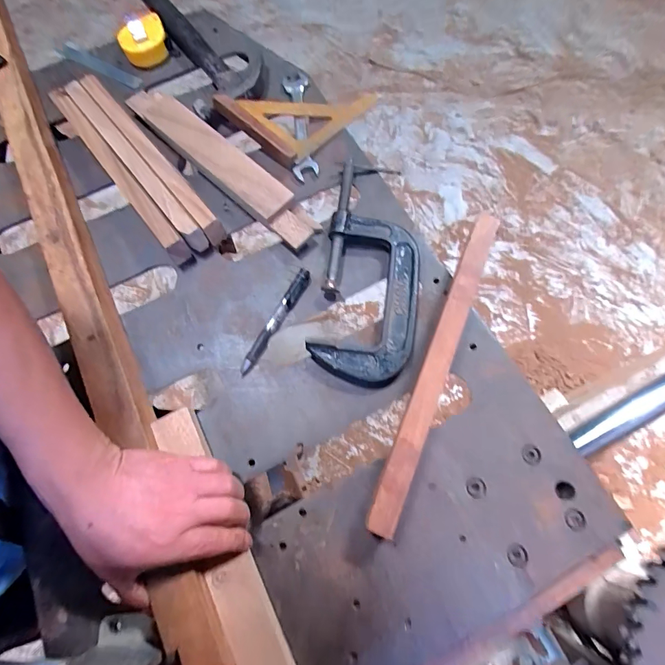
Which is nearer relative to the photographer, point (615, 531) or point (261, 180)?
point (615, 531)

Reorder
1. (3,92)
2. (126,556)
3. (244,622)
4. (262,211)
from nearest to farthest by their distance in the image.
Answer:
1. (126,556)
2. (244,622)
3. (262,211)
4. (3,92)

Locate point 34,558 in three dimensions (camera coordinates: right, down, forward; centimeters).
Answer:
(-28.2, 21.3, 37.1)

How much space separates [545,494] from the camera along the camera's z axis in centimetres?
37.4

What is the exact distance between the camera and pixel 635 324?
1268mm

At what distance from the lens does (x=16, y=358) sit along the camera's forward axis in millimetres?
318

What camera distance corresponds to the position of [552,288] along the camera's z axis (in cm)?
132.4

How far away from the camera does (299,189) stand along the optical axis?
50.5 centimetres

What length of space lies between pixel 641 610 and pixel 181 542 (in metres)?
0.380

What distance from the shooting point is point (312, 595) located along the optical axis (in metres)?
0.354

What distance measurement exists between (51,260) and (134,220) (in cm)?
10.1

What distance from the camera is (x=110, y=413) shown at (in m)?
0.369

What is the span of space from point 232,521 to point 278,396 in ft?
0.415

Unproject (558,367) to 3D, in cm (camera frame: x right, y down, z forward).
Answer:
(69.3, 10.7, 120.5)

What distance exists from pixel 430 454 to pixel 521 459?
3.50 inches

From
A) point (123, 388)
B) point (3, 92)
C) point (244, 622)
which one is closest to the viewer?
point (244, 622)

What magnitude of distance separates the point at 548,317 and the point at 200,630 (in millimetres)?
1306

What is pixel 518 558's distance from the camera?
1.167 feet

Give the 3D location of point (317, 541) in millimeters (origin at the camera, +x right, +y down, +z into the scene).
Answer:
(-15, 197, 370)

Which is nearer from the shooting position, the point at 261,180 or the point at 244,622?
the point at 244,622

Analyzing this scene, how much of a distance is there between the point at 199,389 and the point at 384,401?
0.197m

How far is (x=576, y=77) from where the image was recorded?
5.777 ft

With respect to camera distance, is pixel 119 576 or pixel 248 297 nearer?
pixel 119 576
